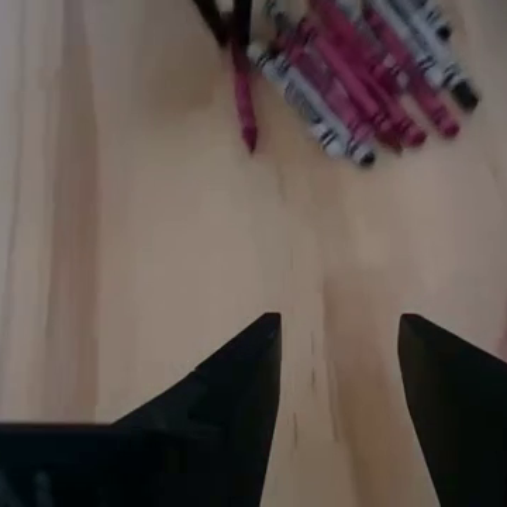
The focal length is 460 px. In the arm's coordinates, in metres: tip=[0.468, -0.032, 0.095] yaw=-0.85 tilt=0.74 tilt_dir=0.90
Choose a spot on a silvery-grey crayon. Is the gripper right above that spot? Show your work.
Silvery-grey crayon: pixel (330, 131)
Going straight down, the gripper lands at: (363, 380)
Offset right in the image ≈ -0.010 m
Offset up in the image ≈ 0.116 m
Image right, in the arm's axes = (cos(yaw), sin(yaw)) = (cos(-0.85), sin(-0.85)) = (0.660, -0.751)
Image up, in the arm's axes = (-sin(yaw), cos(yaw)) = (0.751, 0.660)
Move = offset right × image right + offset up × image up = -0.010 × (0.660, -0.751) + 0.116 × (0.751, 0.660) = (0.081, 0.084) m
Target = tip + move = (0.468, -0.032) + (0.081, 0.084) = (0.549, 0.052) m
Distance to move = √(0.081² + 0.084²) = 0.117 m
Lined up (within 0.02 m)? 0.117 ≥ 0.02, so no
